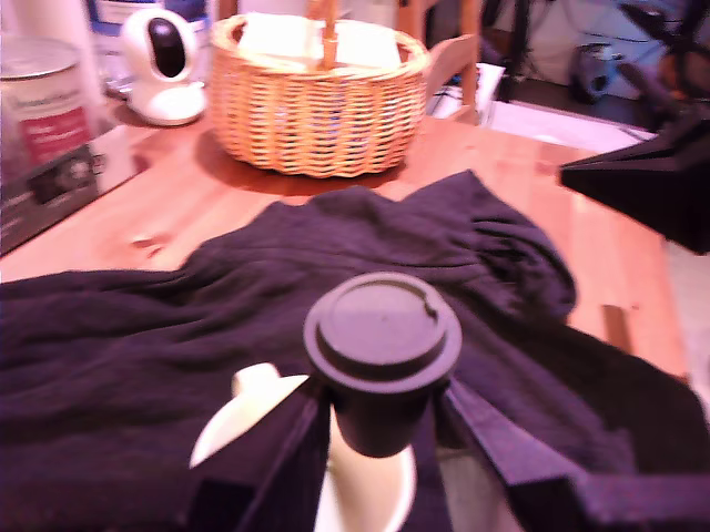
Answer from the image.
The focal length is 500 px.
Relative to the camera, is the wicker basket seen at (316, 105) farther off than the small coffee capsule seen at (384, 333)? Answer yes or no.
Yes.
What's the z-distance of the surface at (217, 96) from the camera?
Looks like 49.6 cm.
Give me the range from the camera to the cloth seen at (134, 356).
Estimated at 28.5 cm.
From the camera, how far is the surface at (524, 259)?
Somewhere near 37.2 cm.
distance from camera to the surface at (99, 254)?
About 40.0 cm.
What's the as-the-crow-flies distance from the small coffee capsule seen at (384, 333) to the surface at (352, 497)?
I get 15.5 cm.
